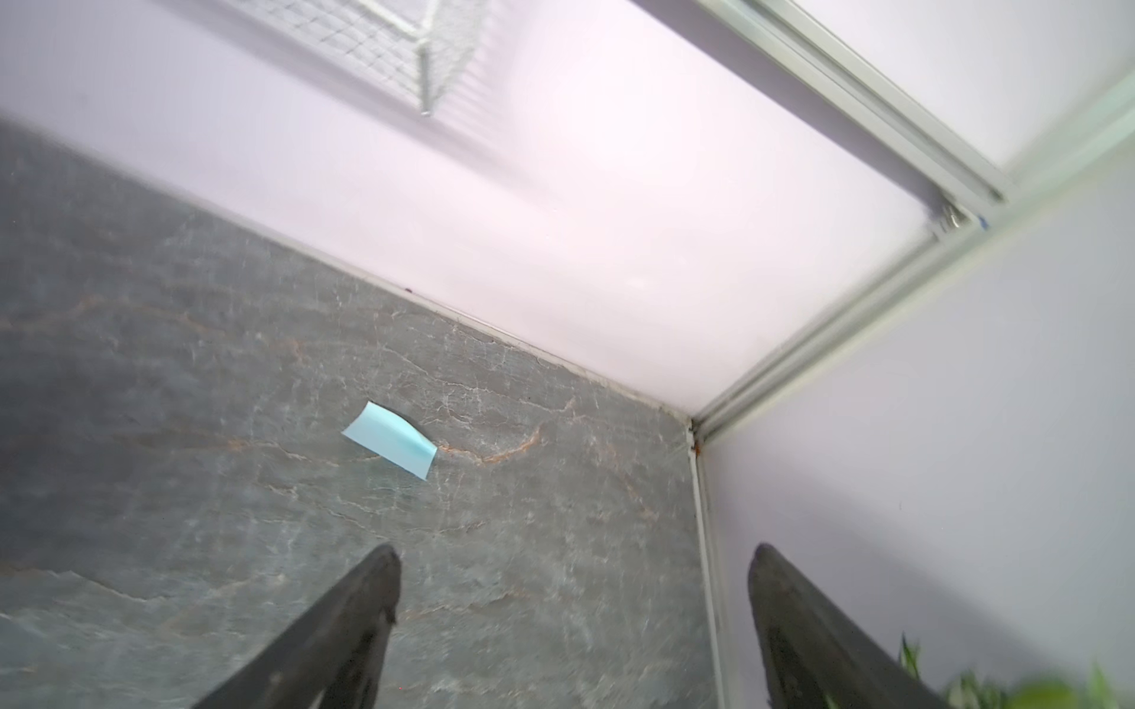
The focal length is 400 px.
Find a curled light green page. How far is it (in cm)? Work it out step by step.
Location: (380, 429)
Opposite edges: (357, 417), (432, 459)
Size in pixels = √((432 - 357)² + (459 - 417)²) = 86 px
True size ≈ 8.0 cm
Distance from the camera = focal length × true size / size in pixels = 400 × 8.0 / 86 = 37.2 cm
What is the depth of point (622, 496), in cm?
45.4
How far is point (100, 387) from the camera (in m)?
0.308
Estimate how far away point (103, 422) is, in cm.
29.6
